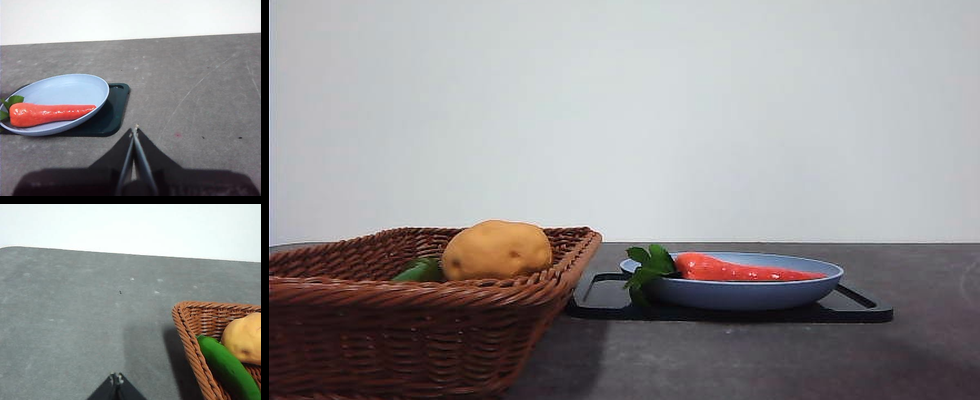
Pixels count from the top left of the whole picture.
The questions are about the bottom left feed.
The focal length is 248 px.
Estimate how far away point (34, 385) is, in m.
0.289
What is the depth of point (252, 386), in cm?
25.3
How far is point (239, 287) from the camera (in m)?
0.590
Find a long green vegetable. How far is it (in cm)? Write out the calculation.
Location: (236, 377)
Edge pixels: (226, 388), (248, 373)
Apparent size = sqrt((248 - 226)^2 + (388 - 373)^2) = 27 px
True size ≈ 2.9 cm
Distance from the camera = focal length * true size / apparent size = 248 * 2.9 / 27 = 26.6 cm
